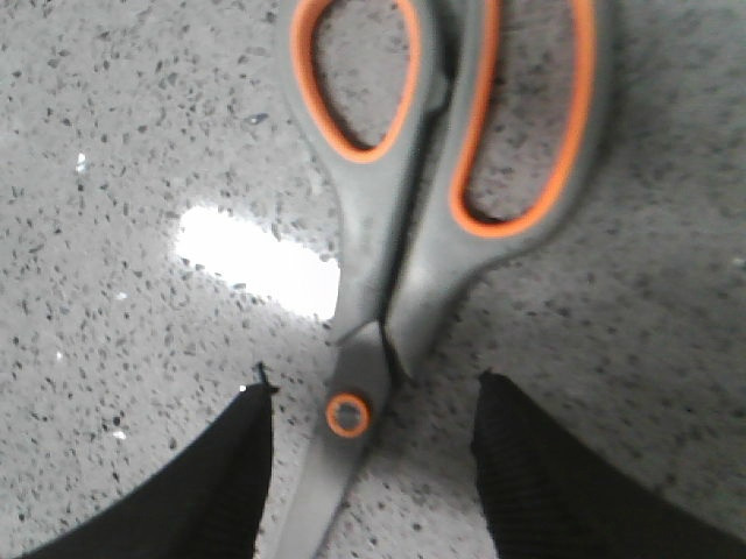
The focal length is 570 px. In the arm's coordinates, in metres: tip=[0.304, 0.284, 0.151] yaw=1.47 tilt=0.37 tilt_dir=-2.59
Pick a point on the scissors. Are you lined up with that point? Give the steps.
Scissors: pixel (405, 270)
Going straight down, the gripper lands at: (401, 390)
Error right in the image ≈ 0.002 m
Error up in the image ≈ 0.029 m
Image right, in the arm's axes = (cos(yaw), sin(yaw)) = (cos(1.47), sin(1.47)) = (0.101, 0.995)
Image up, in the arm's axes = (-sin(yaw), cos(yaw)) = (-0.995, 0.101)
Move = error right × image right + error up × image up = 0.002 × (0.101, 0.995) + 0.029 × (-0.995, 0.101) = (-0.029, 0.005) m
Target = tip + move = (0.304, 0.284) + (-0.029, 0.005) = (0.275, 0.289) m
Length of the move = √((-0.029)² + 0.005²) = 0.029 m
Lined up (within 0.02 m)? 0.029 ≥ 0.02, so no
